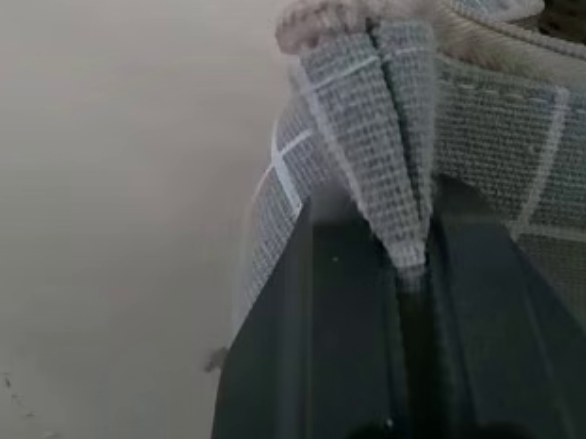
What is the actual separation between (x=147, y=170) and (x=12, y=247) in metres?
0.04

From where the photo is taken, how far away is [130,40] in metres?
0.25

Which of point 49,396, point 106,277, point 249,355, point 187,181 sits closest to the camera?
point 249,355

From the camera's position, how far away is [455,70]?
3.44 inches

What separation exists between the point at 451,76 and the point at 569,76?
1.9cm

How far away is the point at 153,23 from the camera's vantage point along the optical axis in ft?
0.86

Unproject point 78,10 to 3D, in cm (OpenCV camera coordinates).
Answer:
(-7.6, -7.5, 25.9)

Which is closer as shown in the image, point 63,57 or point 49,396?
point 49,396

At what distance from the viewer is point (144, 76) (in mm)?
230

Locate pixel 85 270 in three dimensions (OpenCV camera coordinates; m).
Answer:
(-0.042, 0.010, 0.154)

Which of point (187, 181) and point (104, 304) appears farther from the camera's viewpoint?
point (187, 181)

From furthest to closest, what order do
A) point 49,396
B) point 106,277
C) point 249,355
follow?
point 106,277, point 49,396, point 249,355

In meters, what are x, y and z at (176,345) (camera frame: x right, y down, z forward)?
(-0.022, 0.023, 0.143)

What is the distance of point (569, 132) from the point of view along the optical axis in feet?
0.32

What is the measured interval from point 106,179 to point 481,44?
116mm

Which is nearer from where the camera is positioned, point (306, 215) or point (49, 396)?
point (306, 215)

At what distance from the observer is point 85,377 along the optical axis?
0.433ft

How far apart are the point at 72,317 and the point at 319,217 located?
0.08 meters

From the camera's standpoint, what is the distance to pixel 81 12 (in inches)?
10.18

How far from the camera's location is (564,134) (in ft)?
0.32

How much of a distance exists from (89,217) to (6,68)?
0.07 meters

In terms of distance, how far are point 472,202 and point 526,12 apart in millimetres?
45

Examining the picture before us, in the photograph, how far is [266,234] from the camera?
0.13 metres
